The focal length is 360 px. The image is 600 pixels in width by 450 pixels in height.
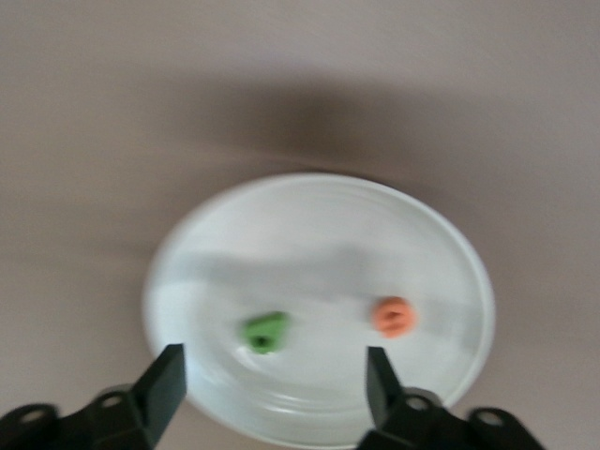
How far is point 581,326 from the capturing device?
0.746 feet

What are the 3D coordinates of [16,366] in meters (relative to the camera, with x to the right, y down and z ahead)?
(-0.220, 0.107, 0.276)

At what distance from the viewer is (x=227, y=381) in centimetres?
24.9

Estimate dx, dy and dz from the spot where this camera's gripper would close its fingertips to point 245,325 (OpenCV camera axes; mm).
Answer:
(-26, 5, 73)

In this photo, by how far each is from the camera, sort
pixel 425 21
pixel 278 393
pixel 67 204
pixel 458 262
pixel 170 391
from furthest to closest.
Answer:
pixel 278 393
pixel 67 204
pixel 458 262
pixel 425 21
pixel 170 391

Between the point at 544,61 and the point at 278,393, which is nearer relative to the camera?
the point at 544,61

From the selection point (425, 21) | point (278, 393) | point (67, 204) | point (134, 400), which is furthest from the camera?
point (278, 393)

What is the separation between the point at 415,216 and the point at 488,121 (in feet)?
0.197

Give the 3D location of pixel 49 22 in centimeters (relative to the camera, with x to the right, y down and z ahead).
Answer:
(-12.5, -10.1, 17.8)

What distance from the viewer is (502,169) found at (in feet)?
0.630

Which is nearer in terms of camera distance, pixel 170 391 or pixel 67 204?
pixel 170 391

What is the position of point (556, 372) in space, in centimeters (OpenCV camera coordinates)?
(17.2, 9.9, 24.3)

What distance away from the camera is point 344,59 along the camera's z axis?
176 millimetres

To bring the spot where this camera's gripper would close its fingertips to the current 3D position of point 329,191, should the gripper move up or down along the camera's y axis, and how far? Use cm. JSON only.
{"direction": "up", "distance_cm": 7.8}

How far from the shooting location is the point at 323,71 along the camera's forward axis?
17.9 cm

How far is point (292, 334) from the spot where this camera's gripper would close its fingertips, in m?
0.075

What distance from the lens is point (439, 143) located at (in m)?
0.189

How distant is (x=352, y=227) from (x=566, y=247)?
0.125 m

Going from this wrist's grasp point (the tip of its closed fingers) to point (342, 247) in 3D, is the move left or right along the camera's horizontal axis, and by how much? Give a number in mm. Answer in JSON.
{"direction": "right", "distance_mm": 34}

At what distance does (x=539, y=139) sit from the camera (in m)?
0.185

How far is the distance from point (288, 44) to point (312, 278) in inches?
5.09

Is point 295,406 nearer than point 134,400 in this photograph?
No

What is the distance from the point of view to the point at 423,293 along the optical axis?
218 millimetres

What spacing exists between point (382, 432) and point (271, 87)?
0.518 ft

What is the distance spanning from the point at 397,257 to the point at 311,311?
64mm

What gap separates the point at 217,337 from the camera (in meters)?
0.239
